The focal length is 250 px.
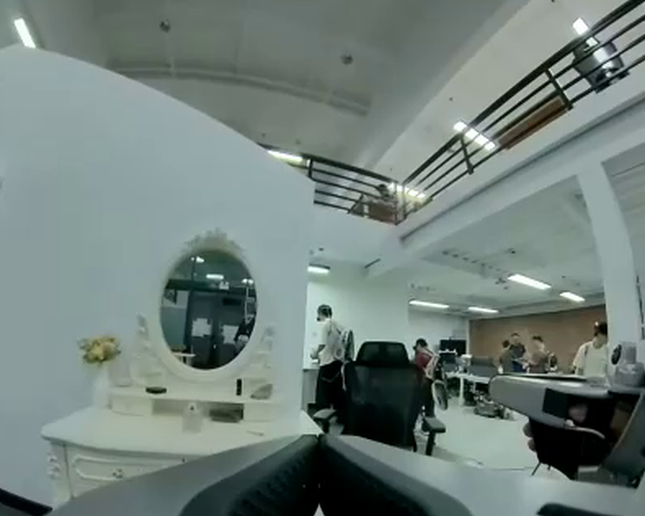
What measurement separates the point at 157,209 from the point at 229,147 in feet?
1.821

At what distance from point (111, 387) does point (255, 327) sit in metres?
0.727

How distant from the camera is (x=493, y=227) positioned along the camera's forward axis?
2709mm

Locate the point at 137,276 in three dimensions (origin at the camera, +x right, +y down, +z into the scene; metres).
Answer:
(-0.867, 0.052, 1.012)

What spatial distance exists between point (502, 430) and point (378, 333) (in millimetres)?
2912

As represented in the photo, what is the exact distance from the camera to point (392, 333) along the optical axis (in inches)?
182.74

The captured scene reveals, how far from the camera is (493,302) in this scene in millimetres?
5715

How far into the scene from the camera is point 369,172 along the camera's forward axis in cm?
411.1

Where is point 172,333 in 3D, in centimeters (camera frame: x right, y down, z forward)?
(-71.9, 33.5, 102.6)

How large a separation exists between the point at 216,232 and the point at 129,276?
46.8 cm

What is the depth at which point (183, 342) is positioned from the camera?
1037mm

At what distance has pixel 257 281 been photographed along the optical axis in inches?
47.42

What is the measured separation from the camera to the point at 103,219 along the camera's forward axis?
103.5cm

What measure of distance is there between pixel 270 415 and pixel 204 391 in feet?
1.045

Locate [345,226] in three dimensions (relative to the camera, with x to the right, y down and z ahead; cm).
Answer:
(32.2, -45.7, 356.2)

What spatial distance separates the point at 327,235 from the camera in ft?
11.927

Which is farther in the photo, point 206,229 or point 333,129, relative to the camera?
point 333,129

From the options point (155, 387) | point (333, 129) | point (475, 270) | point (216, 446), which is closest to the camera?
point (216, 446)

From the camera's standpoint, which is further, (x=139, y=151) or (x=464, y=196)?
(x=464, y=196)

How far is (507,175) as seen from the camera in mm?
2143

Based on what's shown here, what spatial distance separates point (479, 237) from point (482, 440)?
302.8cm

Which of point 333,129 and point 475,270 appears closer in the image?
point 475,270

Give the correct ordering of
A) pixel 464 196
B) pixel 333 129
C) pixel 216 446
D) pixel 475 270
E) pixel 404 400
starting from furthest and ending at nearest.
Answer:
pixel 333 129, pixel 475 270, pixel 464 196, pixel 404 400, pixel 216 446
